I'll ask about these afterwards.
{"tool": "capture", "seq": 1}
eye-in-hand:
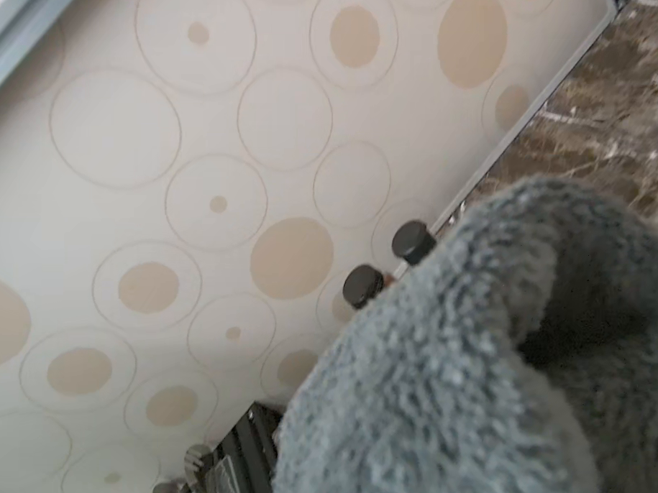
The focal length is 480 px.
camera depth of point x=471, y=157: 637 millimeters
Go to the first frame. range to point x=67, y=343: 550 millimeters
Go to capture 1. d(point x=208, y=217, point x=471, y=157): 344 millimeters
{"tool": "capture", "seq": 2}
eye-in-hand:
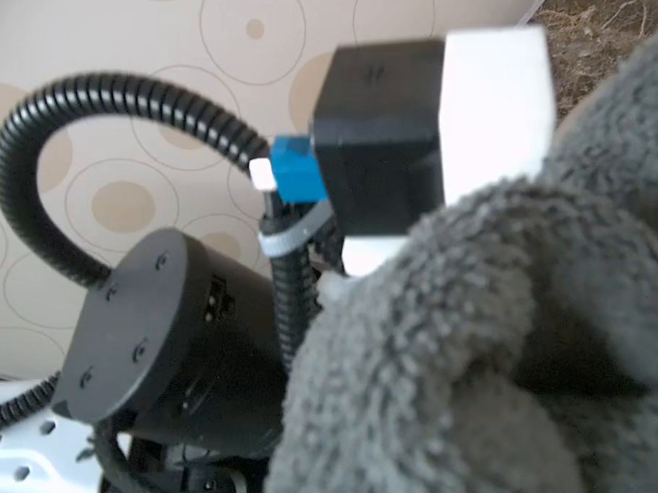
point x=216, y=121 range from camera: 126 millimeters
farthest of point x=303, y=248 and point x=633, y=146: Point x=303, y=248
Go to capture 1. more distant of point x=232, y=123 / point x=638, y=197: Point x=232, y=123
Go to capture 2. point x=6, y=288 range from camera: 561 millimeters
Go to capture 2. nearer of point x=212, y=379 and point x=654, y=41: Point x=654, y=41
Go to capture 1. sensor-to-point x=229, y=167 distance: 533 millimeters
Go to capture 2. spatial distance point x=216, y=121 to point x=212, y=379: 72 millimeters
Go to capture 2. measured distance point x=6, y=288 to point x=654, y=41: 628 millimeters
